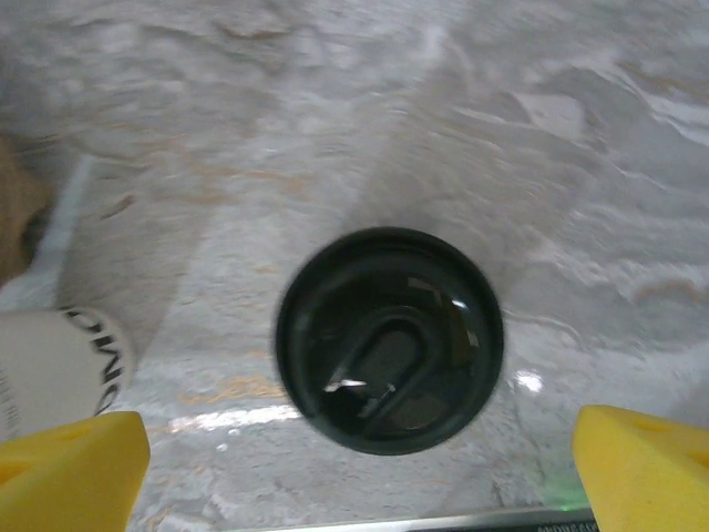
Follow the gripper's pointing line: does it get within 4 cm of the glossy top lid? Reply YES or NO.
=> YES
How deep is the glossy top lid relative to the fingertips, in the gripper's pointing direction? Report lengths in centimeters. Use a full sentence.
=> The along-axis distance from the fingertips to the glossy top lid works out to 5.9 cm.
